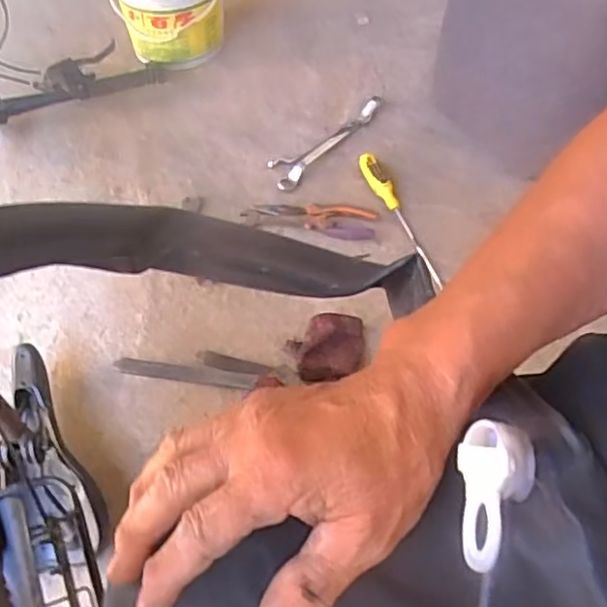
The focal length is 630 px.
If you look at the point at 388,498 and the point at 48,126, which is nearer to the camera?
the point at 388,498

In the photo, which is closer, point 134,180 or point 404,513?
point 404,513

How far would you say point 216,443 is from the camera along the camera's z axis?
0.290 m

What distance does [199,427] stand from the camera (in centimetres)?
30.4

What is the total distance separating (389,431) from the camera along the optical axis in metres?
0.276

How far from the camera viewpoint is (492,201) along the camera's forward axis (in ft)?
3.073

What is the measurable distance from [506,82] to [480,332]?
2.251 feet

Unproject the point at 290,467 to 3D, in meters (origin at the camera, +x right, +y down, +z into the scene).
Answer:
(-0.007, 0.065, 0.261)

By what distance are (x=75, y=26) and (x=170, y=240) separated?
102.0 centimetres

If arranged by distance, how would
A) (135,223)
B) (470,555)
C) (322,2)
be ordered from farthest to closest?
(322,2)
(135,223)
(470,555)

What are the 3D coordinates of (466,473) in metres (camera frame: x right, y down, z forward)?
(0.060, 0.064, 0.258)

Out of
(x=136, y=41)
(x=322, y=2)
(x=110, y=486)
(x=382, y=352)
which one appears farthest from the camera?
(x=322, y=2)

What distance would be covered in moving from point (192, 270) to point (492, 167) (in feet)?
2.196

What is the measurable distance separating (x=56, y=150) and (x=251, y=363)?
20.79 inches

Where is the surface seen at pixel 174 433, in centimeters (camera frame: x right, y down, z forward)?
(-6.3, 6.1, 30.2)

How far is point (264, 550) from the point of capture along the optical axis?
0.281 metres

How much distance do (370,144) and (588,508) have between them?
2.630 feet

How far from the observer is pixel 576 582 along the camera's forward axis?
0.962 ft

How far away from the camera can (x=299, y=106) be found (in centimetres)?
108.2

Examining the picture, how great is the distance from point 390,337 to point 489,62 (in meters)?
0.705

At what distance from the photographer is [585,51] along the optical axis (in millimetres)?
760

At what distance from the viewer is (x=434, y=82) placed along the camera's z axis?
106.5 cm

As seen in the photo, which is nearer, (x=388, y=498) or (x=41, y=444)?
(x=388, y=498)
